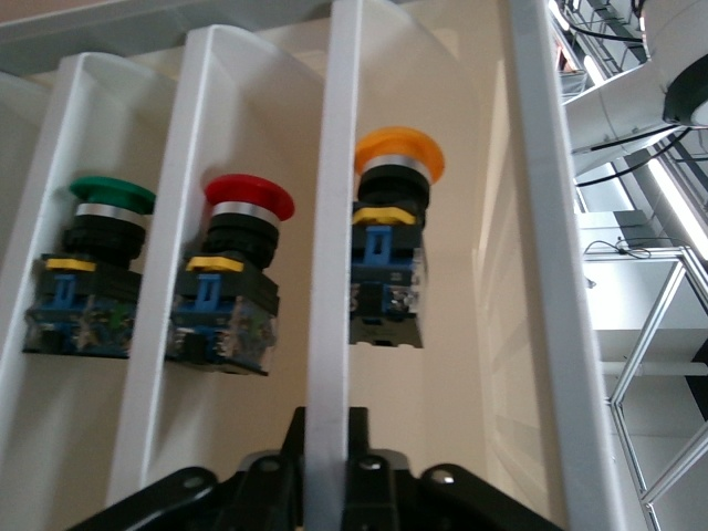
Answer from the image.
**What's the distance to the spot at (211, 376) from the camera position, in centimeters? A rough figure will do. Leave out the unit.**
17

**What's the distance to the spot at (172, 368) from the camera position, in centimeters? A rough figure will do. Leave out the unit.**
15

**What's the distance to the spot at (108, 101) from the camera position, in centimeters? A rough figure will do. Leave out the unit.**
21

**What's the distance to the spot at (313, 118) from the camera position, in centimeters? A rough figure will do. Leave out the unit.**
22

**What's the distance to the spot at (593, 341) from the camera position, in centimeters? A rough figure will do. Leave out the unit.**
11

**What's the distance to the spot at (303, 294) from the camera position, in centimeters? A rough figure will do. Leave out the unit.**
20

